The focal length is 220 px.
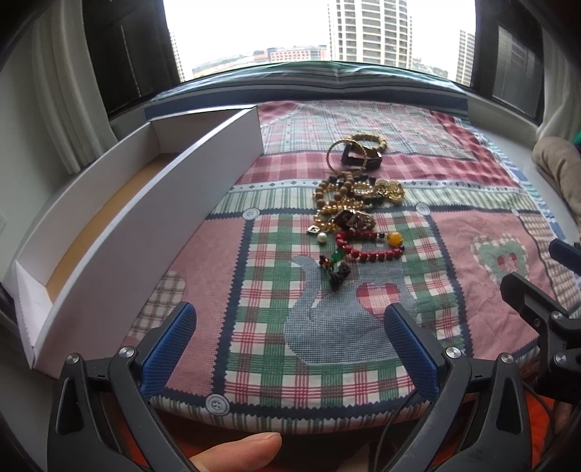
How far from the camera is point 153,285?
0.231 meters

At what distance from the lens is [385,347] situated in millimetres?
172

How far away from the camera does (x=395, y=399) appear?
138 mm

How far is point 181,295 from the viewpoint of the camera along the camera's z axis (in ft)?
0.742

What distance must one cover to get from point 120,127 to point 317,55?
83.0 cm

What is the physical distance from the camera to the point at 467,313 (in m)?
0.176

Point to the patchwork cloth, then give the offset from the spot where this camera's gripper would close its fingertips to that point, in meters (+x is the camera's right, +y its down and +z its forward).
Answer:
(472, 232), offset (0.263, -0.046, 0.110)

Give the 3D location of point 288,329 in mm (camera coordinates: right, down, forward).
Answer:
(0, 80, 192)

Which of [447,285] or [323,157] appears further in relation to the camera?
[323,157]

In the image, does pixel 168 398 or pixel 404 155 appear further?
pixel 404 155

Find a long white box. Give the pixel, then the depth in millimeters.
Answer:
(145, 218), 201 millimeters

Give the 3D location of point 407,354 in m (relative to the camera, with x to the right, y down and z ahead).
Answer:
(0.051, 0.049, 0.077)

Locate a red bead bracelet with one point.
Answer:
[370, 247]

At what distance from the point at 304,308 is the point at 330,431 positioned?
12.0 centimetres

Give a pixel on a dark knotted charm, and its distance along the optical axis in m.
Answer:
[338,274], 0.215 m

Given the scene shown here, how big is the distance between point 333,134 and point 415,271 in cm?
35.0

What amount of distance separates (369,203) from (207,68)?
2.720 feet

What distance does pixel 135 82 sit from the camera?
61.6 cm

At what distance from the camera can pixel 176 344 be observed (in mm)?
82

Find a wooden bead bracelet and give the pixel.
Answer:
[367, 137]

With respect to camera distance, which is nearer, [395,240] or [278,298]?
[278,298]

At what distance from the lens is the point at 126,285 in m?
0.189
